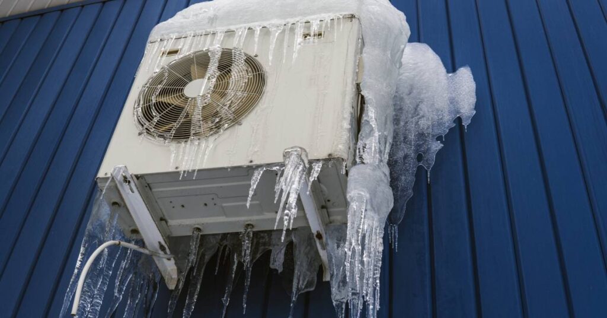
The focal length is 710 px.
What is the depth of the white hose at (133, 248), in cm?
266.2
